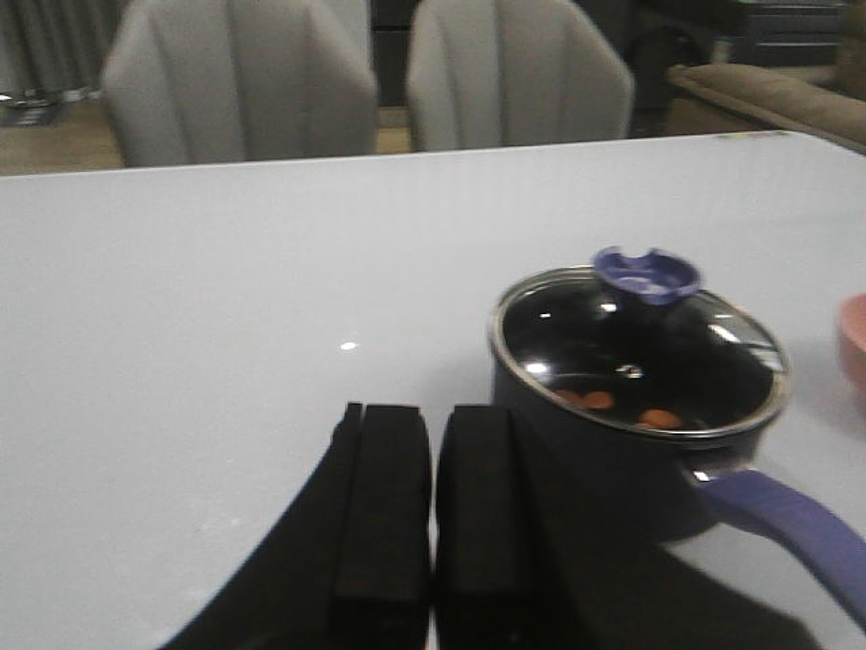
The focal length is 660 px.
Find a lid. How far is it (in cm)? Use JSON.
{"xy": [624, 341], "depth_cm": 46.1}
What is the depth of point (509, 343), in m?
0.420
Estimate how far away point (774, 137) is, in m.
1.065
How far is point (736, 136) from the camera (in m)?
1.062
